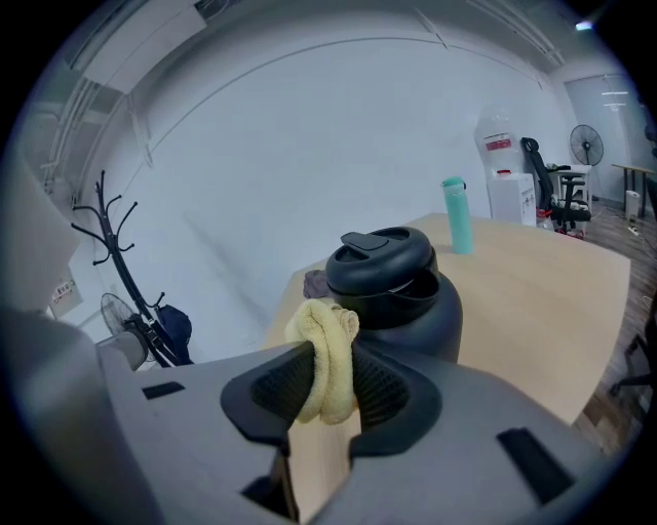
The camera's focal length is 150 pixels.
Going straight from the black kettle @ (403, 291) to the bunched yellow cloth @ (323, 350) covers 6.5 centimeters.
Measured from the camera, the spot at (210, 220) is 88.4 centimeters away.
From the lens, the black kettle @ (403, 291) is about 9.9 centimeters away.
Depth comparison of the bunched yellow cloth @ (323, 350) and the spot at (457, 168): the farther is the spot at (457, 168).
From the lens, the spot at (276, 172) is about 82.4 centimeters away.
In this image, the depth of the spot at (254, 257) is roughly 99.1 centimeters.
